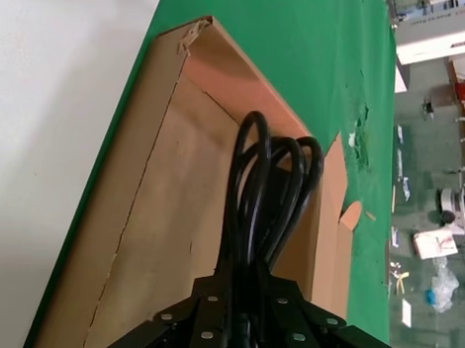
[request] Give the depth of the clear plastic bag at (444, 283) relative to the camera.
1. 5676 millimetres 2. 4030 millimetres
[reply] 2. 4030 millimetres
